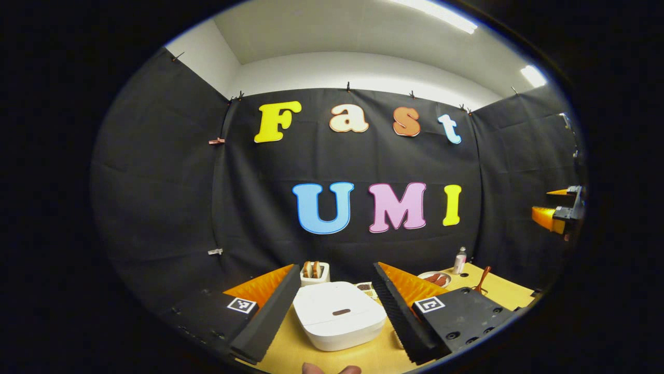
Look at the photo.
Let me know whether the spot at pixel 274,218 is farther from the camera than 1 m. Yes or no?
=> no
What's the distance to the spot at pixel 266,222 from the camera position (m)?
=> I'd say 0.856 m.
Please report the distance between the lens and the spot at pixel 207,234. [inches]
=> 27.6 in from the camera.
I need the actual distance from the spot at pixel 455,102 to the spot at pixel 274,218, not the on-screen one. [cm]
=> It comes to 191.8 cm.
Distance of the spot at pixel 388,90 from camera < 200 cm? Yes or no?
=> yes
